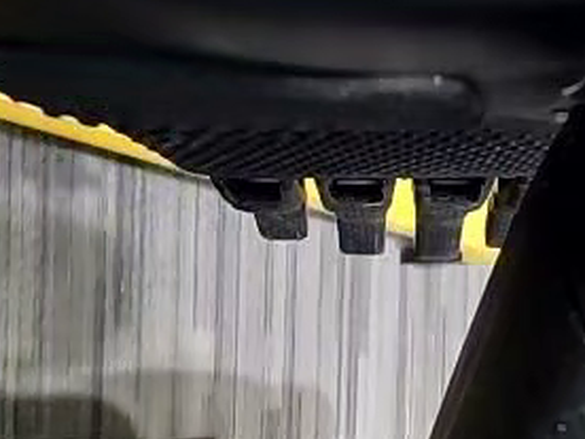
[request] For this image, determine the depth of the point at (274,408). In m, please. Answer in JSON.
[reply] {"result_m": 0.805}
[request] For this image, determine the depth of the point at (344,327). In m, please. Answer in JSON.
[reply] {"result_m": 0.891}
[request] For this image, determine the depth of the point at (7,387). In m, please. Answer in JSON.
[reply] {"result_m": 0.616}
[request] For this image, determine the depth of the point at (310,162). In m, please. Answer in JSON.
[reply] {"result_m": 0.089}
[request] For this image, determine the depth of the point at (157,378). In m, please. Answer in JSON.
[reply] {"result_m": 0.706}
